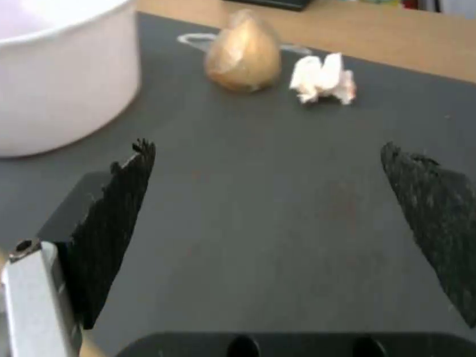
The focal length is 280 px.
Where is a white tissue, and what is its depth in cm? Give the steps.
Location: (315, 81)
Endpoints: (291, 76), (352, 79)
Span in the image = √((352 - 291)² + (79 - 76)²) = 61 px
Physical span ≈ 6.9 cm
Depth = focal length × physical span / span in the image = 280 × 6.9 / 61 = 31.7 cm
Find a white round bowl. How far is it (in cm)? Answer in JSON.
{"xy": [57, 64], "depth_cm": 23.7}
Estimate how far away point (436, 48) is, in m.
0.432
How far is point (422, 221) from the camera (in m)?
0.097
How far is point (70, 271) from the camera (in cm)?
6.8
